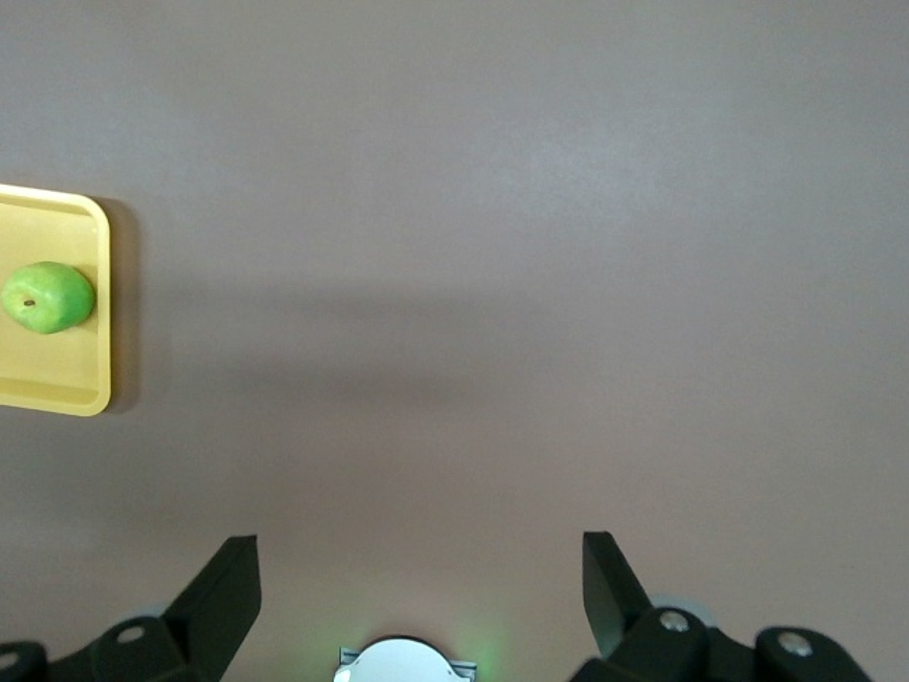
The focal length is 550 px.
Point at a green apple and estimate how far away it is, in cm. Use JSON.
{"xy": [49, 297], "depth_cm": 59.7}
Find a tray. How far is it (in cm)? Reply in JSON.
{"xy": [54, 372], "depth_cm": 68.6}
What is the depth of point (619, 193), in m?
0.59
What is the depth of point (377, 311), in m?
0.65
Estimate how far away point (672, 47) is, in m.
0.56
